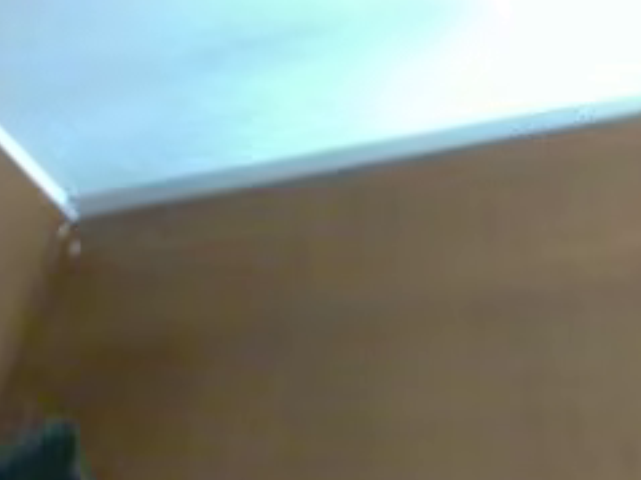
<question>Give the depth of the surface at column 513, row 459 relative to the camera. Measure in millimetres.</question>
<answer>That's 518 mm.</answer>
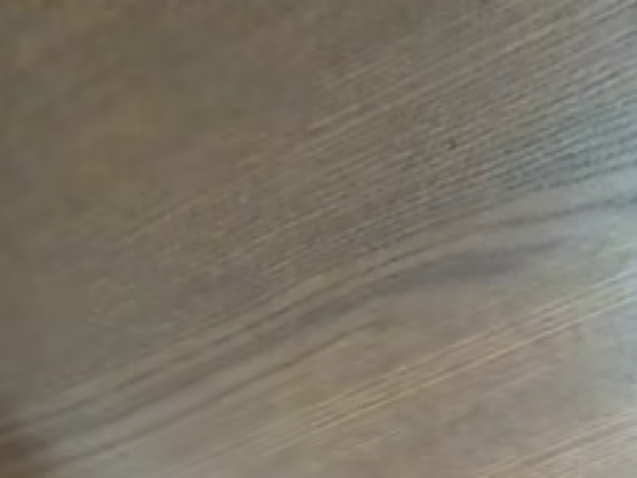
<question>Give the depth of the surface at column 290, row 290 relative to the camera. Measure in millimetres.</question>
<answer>That's 308 mm.</answer>
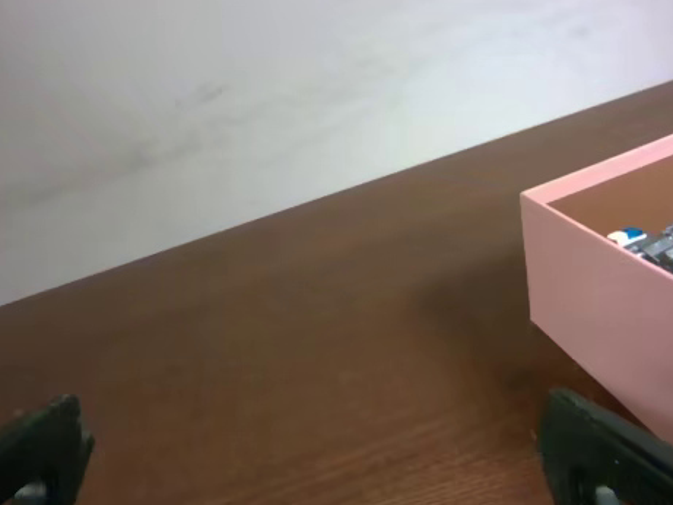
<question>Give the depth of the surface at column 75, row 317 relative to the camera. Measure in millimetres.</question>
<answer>That's 533 mm.</answer>
